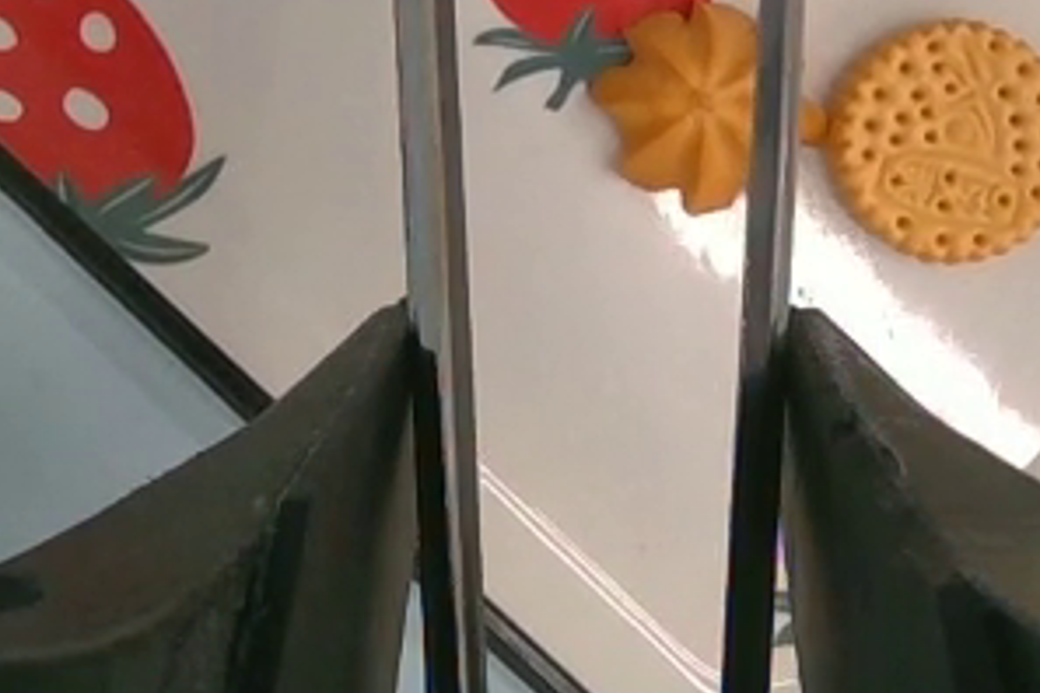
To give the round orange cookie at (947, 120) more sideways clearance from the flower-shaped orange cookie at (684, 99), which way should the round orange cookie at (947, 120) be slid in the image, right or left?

right

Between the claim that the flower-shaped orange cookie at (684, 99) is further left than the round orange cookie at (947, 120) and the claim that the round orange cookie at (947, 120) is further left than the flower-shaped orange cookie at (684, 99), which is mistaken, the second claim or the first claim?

the second claim

